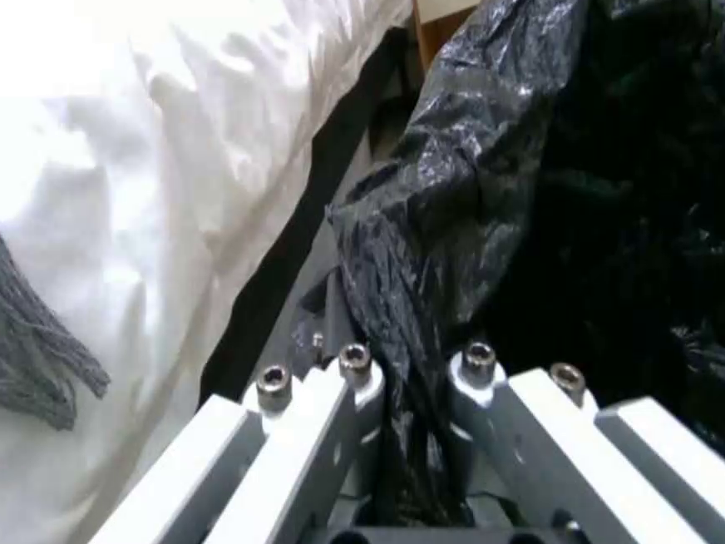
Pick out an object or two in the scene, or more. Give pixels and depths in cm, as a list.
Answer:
- black bag (470, 172): 11.5 cm

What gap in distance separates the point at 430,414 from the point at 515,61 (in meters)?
0.09

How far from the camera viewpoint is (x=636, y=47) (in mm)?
148

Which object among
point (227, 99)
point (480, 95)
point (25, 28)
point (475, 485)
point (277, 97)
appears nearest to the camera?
point (475, 485)

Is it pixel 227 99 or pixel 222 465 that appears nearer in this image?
pixel 222 465

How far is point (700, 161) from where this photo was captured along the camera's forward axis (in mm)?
167

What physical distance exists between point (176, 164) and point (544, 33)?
288 mm

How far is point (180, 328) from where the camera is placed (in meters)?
0.32

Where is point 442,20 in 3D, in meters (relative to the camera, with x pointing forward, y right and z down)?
(1.105, 0.221, -0.521)

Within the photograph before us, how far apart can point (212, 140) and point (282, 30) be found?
0.556 ft

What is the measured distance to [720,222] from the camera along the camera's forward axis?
0.17 metres

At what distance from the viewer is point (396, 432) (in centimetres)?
10.1

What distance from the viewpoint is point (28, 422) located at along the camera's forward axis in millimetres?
222

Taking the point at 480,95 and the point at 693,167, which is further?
the point at 693,167

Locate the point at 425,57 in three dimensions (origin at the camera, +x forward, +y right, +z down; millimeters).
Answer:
(1145, 178, -458)

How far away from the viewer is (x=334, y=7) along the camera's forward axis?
2.121 feet

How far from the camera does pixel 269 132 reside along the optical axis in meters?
0.44

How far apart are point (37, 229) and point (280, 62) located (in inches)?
11.62
